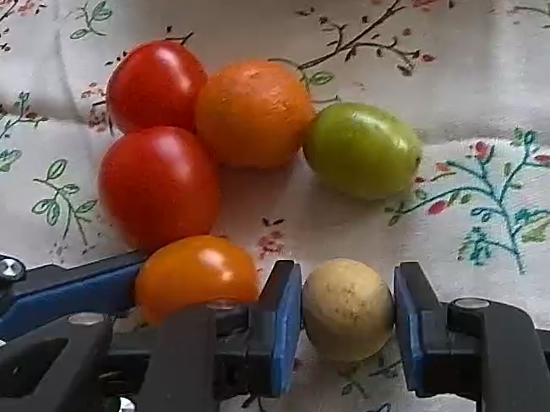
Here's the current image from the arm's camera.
For grasp planning: is the width of the green fruit @ (358, 146) more than 1.7 cm?
=> yes
which way does the green fruit @ (358, 146) need to move to get to the orange tomato @ (198, 268)? left or right?
=> left
Looking at the frame, which way is the green fruit @ (358, 146) from the orange tomato @ (198, 268), up or down?
=> up
